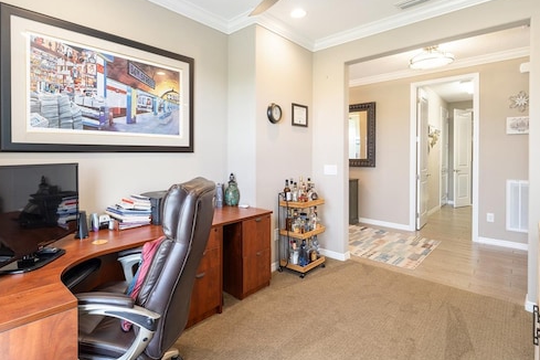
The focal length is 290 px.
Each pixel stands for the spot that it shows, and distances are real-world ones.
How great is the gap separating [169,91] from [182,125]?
0.34m

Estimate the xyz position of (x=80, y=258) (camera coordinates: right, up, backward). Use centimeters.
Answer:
(-102, -42, -149)

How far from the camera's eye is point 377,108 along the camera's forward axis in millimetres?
5366

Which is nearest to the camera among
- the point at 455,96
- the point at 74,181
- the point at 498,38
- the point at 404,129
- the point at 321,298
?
the point at 74,181

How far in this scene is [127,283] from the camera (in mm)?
1719

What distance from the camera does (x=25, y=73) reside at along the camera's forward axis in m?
1.68

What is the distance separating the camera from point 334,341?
7.05ft

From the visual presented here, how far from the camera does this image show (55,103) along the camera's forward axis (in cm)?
184

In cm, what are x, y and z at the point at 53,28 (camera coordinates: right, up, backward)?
(-149, 104, -178)

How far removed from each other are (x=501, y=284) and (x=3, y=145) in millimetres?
4372

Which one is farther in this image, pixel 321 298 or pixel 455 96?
pixel 455 96

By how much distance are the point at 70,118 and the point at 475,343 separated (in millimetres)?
3181

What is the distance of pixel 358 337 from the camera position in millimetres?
2217

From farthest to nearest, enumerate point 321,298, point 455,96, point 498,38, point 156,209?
point 455,96
point 498,38
point 321,298
point 156,209

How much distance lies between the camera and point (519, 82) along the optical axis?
13.9 feet

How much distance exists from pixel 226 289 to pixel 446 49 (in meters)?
4.14

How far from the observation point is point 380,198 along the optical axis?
5.42 meters

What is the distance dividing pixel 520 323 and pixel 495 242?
7.95 feet

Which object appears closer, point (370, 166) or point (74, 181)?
point (74, 181)

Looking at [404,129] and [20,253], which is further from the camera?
[404,129]

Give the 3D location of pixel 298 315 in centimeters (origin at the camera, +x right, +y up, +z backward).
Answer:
(21, -106, -245)

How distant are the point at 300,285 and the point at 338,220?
1.04 m

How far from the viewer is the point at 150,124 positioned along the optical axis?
8.00 ft
